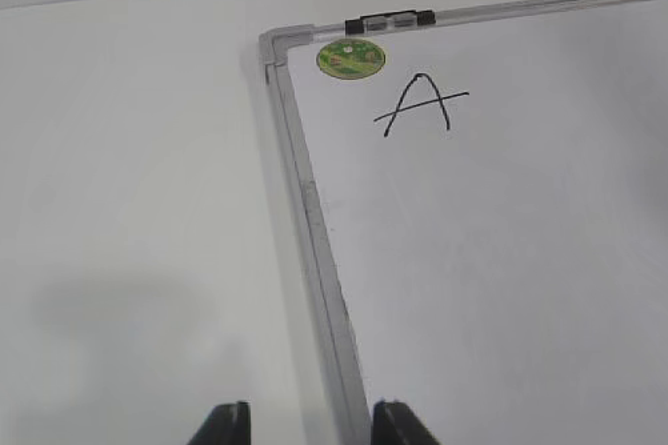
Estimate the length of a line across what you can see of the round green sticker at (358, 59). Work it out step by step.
Actual span ≈ 5.4 cm
Edges: (318, 59), (384, 59)
Apparent span = 384 - 318 = 66 px
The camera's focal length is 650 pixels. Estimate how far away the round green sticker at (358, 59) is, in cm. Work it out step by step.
Distance = focal length × actual span / apparent span = 650 × 5.4 / 66 = 53.2 cm
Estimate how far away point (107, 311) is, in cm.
39.5
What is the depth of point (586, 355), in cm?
35.6
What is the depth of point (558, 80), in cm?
50.4
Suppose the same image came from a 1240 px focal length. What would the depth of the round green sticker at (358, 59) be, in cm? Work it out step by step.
Distance = focal length × actual span / apparent span = 1240 × 5.4 / 66 = 101.5 cm
